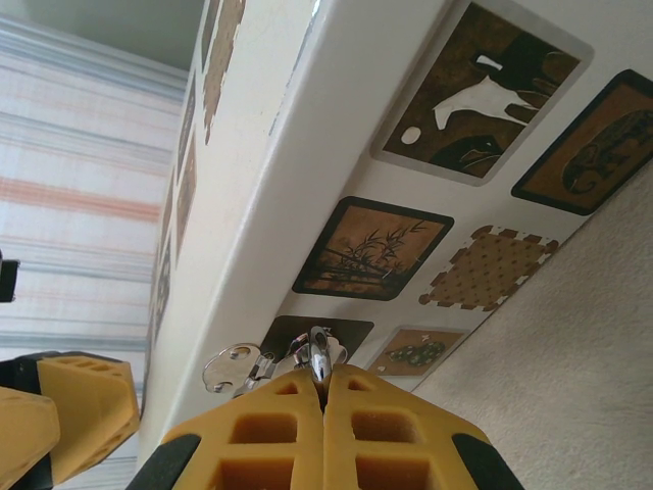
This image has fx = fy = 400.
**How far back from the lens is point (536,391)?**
approximately 10.5 cm

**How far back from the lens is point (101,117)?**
approximately 68.4 cm

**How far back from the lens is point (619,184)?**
approximately 9.1 cm

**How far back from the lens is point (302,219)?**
approximately 7.1 cm

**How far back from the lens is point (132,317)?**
approximately 67.6 cm

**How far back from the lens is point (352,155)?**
approximately 6.5 cm

